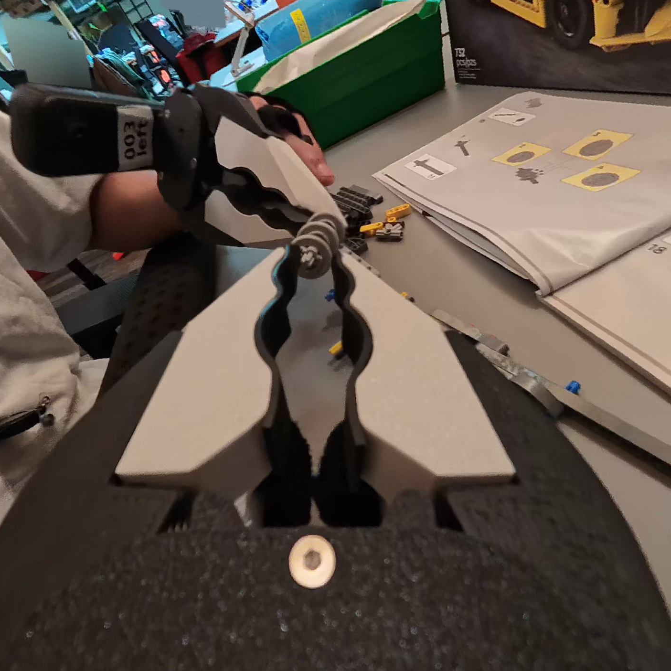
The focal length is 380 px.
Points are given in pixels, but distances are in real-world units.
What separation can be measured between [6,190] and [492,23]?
1.733 ft

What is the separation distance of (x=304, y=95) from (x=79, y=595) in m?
0.539

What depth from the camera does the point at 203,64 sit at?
8.622 ft

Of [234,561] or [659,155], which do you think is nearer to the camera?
[234,561]

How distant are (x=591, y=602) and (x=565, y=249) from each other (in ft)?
0.757

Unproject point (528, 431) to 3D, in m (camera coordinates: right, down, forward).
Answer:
(0.035, 0.017, 0.075)

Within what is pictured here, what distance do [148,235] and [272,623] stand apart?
1.462 feet

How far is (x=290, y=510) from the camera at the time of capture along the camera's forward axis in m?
0.217

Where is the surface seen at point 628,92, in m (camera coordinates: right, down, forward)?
(0.266, -0.224, 0.342)

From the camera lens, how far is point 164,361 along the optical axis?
0.085 metres

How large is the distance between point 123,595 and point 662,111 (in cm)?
42.3

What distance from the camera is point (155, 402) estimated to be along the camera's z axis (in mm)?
77

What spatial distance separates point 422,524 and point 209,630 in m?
0.031

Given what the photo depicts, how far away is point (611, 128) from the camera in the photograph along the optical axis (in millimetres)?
310

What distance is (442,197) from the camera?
1.084ft

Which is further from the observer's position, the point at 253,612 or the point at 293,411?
the point at 293,411

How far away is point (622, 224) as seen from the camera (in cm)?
23.7

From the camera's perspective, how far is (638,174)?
0.266 metres

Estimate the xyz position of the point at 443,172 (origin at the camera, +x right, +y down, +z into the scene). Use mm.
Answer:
(104, -163, 367)

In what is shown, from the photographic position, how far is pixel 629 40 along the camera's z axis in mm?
313
